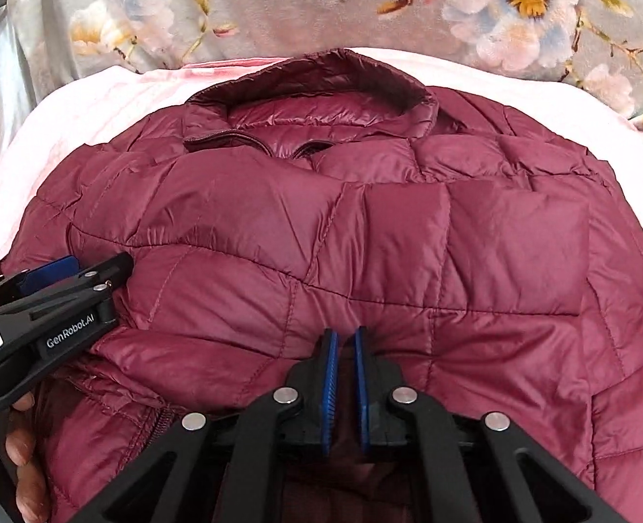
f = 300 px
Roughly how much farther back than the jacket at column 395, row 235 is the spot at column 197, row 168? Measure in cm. About 4.3 centimetres.
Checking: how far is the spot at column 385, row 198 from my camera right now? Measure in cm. About 13.0 centimetres.
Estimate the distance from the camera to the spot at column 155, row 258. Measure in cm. About 14.4 centimetres.
